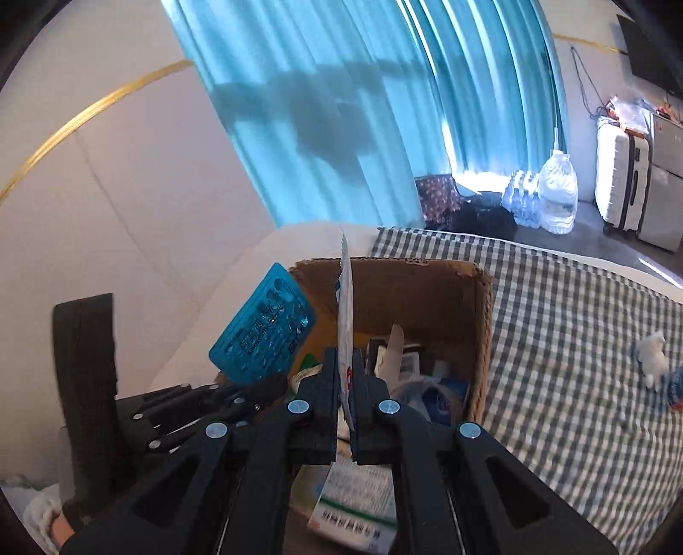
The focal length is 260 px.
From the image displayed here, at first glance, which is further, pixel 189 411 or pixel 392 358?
pixel 392 358

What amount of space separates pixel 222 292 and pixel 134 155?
387mm

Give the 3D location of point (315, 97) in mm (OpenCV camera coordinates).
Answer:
(-86, -630, 712)

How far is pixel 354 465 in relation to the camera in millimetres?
173

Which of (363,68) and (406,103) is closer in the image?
(363,68)

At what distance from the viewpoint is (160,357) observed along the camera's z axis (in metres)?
0.513

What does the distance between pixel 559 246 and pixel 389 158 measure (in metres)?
1.009

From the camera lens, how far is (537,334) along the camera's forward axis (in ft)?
0.837

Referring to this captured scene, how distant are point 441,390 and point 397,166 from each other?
114.8cm

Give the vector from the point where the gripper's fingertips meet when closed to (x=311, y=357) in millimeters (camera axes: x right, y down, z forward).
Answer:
(-39, 55, 198)

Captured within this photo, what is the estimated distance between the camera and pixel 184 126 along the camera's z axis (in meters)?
0.433

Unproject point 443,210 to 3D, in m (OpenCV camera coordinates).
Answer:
(0.583, -0.429, 1.380)

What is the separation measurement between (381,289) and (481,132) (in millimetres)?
1869

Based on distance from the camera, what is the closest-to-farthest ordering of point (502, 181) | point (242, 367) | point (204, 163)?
point (242, 367)
point (204, 163)
point (502, 181)

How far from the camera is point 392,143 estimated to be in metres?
1.081

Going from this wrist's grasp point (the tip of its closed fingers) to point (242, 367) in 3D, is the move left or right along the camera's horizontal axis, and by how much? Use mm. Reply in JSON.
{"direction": "left", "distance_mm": 66}

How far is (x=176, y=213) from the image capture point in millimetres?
486

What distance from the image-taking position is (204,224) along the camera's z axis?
55.1 cm

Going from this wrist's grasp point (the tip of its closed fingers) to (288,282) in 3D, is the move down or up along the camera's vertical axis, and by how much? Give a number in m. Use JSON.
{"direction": "up", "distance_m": 0.039}

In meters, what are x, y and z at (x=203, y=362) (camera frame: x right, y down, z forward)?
(-0.273, 0.152, 0.455)

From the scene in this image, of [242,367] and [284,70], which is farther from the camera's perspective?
[284,70]

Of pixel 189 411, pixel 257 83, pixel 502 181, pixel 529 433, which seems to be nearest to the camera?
pixel 189 411

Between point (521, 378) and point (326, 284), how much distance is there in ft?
0.860

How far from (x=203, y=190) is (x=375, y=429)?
622 mm

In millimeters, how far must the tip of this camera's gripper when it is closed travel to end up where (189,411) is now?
103

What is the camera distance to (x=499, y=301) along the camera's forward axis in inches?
12.16

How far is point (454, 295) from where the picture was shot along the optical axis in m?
0.233
